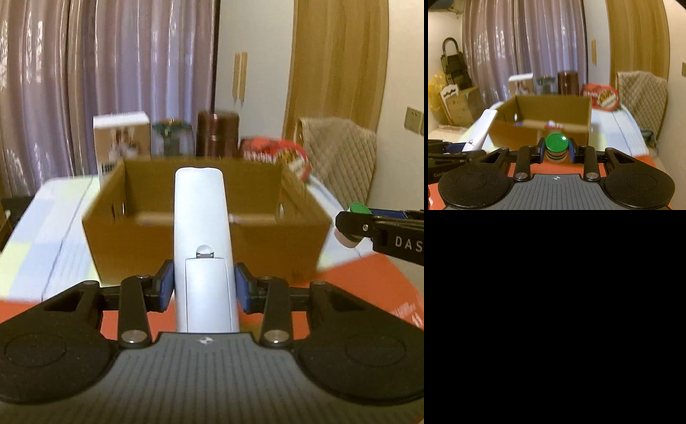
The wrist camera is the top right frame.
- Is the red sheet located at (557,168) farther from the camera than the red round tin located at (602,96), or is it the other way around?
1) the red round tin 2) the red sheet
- 1
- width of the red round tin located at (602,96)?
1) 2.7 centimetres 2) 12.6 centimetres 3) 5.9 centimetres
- 2
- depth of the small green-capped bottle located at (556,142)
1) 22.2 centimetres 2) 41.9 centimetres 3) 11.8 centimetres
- 3
